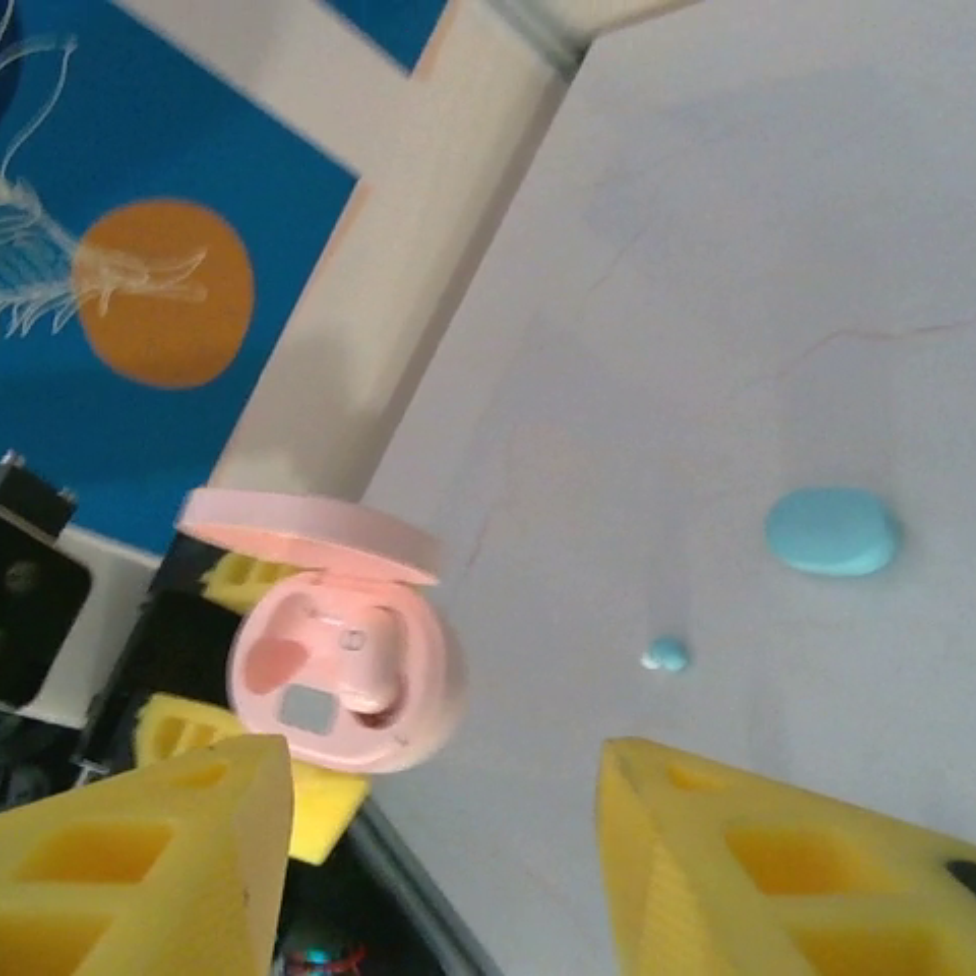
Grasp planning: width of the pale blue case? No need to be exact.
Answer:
around 42 mm
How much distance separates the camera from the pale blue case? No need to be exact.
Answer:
around 375 mm
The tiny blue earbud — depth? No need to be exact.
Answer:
around 436 mm
